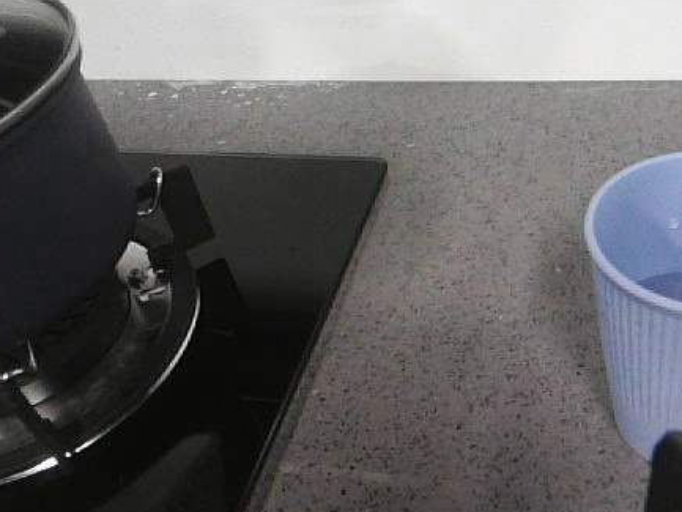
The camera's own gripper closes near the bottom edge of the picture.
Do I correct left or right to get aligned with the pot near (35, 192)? With respect to the fingers, the pot near (35, 192) is located on the left.
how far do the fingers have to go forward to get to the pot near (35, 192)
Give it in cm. The remaining forward travel before the fingers are even with the pot near (35, 192) is 18.1 centimetres.
